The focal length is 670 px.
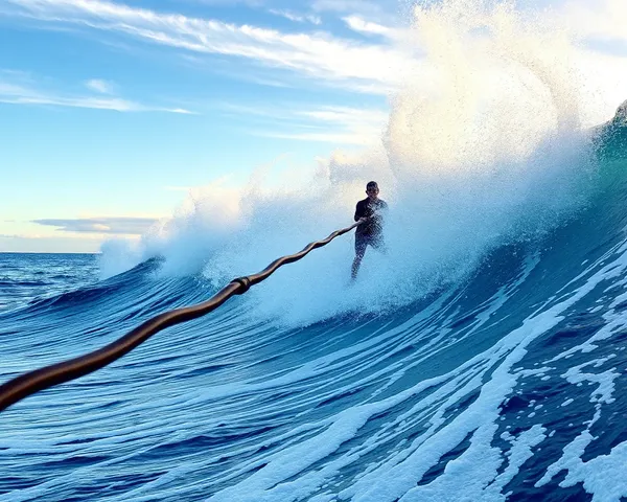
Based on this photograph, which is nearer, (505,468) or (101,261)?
(505,468)

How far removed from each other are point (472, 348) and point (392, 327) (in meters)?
2.12

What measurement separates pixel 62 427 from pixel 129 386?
137 cm

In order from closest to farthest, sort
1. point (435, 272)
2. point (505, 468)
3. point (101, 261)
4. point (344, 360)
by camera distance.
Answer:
point (505, 468)
point (344, 360)
point (435, 272)
point (101, 261)

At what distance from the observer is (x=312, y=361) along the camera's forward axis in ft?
21.4

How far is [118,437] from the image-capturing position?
15.3ft

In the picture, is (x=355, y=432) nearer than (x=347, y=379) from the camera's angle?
Yes

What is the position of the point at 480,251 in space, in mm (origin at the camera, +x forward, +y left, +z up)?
(8102, -2018, -6)

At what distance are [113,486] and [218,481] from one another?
659mm

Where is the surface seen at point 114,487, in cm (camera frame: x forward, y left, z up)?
(365, 109, -129)

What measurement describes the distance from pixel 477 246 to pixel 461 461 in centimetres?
576

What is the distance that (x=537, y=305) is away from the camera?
522 cm

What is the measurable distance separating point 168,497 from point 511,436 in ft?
5.63

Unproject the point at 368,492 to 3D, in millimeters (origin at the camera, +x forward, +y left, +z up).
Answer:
(2715, -223, -977)

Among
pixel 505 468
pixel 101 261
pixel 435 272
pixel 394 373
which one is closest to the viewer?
pixel 505 468

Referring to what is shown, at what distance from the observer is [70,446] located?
4.57 m

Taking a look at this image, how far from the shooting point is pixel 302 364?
6512 millimetres

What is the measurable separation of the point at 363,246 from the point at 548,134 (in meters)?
2.84

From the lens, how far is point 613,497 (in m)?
2.03

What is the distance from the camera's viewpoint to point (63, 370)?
1224 millimetres

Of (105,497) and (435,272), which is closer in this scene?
(105,497)

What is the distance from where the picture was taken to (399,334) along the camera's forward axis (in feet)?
21.7

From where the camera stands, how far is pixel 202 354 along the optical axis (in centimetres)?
798
